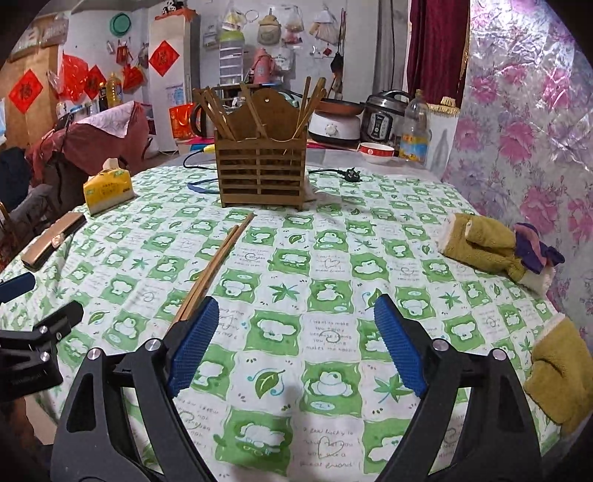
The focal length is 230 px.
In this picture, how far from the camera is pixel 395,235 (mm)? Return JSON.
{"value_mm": 311}
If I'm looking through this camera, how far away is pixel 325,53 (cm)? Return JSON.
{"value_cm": 177.4}
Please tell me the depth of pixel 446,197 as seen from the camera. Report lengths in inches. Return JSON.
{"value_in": 18.3}
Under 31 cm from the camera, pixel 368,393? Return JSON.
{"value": true}
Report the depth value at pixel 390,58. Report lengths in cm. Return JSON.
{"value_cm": 159.6}
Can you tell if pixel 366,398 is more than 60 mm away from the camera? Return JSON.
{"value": true}
